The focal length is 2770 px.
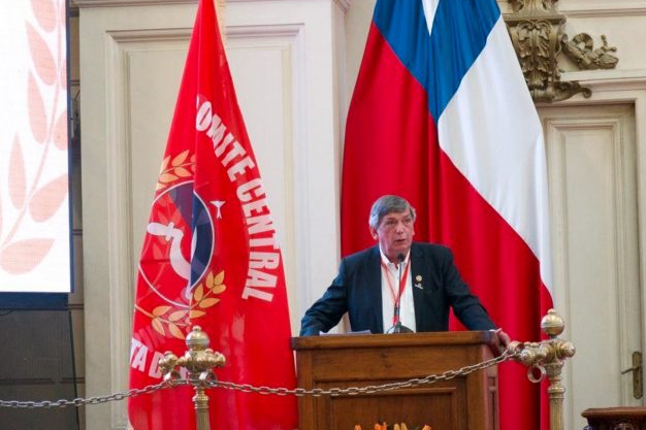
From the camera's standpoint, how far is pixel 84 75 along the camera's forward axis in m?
13.8

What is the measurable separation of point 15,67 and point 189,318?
6.66 ft

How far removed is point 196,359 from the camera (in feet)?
30.3

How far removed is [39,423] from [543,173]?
261 centimetres

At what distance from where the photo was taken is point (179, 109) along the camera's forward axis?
11.7 metres

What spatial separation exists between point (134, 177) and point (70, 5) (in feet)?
3.15

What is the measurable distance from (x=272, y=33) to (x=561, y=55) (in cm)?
143

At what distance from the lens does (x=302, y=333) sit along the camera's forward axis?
34.6ft

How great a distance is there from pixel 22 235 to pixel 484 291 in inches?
90.1

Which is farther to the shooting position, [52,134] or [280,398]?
[52,134]

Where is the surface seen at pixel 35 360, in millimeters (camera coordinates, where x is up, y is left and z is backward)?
(-642, 1268, -12238)

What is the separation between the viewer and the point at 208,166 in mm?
11063

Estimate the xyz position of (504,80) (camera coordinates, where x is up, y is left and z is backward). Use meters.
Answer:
(0.64, -0.86, -13.18)

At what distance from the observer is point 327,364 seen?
9431 mm

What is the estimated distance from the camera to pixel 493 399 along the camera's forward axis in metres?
9.89

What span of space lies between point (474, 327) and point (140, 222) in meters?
3.56

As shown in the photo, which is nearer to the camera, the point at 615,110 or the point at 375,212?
the point at 375,212

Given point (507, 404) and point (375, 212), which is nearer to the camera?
point (375, 212)

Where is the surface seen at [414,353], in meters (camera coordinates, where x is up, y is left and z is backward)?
(-0.47, -0.31, -9.35)

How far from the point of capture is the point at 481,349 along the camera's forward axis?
923cm

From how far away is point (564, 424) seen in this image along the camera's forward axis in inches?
538
